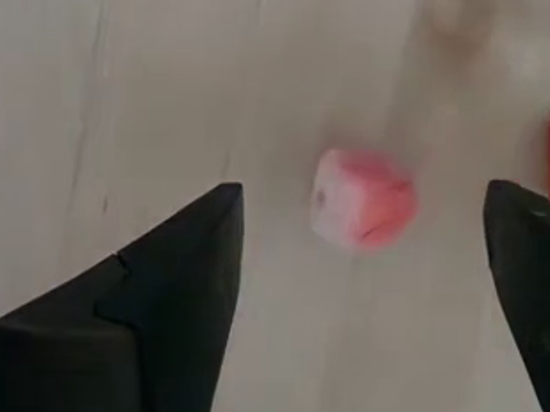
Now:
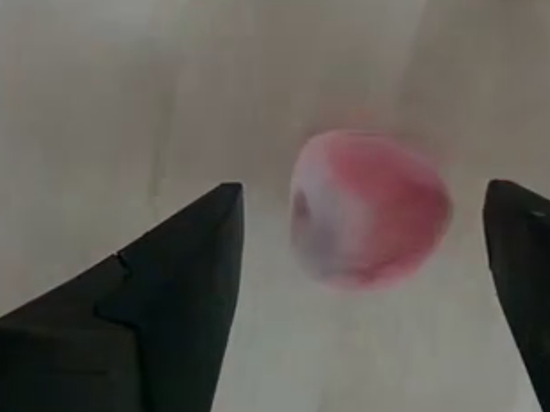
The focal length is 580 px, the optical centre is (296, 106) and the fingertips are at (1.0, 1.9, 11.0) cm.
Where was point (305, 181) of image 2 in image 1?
[323, 182]
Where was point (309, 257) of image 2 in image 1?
[325, 230]
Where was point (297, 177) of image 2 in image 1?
[318, 179]
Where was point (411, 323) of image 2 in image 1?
[397, 276]
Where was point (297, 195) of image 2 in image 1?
[318, 192]
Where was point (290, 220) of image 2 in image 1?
[313, 208]
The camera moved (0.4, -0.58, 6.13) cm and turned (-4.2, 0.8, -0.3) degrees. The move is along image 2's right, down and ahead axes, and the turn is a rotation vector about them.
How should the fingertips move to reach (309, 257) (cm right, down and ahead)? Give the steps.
Same point in image 1: (325, 230)
Lens distortion: small
With the camera's turn undone = (325, 230) rotated by (4.2, -0.8, 0.3) degrees = (316, 186)
Shift in y = 186 - 257 = -71 px
Pixels from centre = 186 - 106 = 80 px
Depth = (focal length · move down - pixels from centre · move ahead) / shift = (580 · (-0.58) - 80 · 6.13) / (-71) = (-336.4 - 490.4) / (-71) = -826.8 / (-71) = 11.6 cm
Right of the camera = (x - centre x) · depth / focal length = (309 - 296) · 11.6 / 580 = 0.3 cm
Down from the camera = (y - centre y) · depth / focal length = (257 - 106) · 11.6 / 580 = 3.0 cm
From the fingertips = (right, down, depth) - fingertips = (0.3, 3.0, 11.6) - (1.0, 1.9, 11.0) = (-0.7, 1.1, 0.6) cm
Between the fingers? maybe
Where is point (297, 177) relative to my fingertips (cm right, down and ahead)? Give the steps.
Same point in image 1: (318, 179)
Lens distortion: small
With the camera's turn undone = (318, 179) rotated by (4.2, -0.8, 0.3) degrees = (310, 136)
Shift in y = 136 - 177 = -41 px
Pixels from centre = 136 - 106 = 30 px
Depth = (focal length · move down - pixels from centre · move ahead) / shift = (580 · (-0.58) - 30 · 6.13) / (-41) = (-336.4 - 183.9) / (-41) = -520.3 / (-41) = 12.7 cm
Right of the camera = (x - centre x) · depth / focal length = (297 - 296) · 12.7 / 580 = 0.0 cm
Down from the camera = (y - centre y) · depth / focal length = (177 - 106) · 12.7 / 580 = 1.6 cm
From the fingertips = (right, down, depth) - fingertips = (0.0, 1.6, 12.7) - (1.0, 1.9, 11.0) = (-1.0, -0.3, 1.7) cm
Between the fingers? no
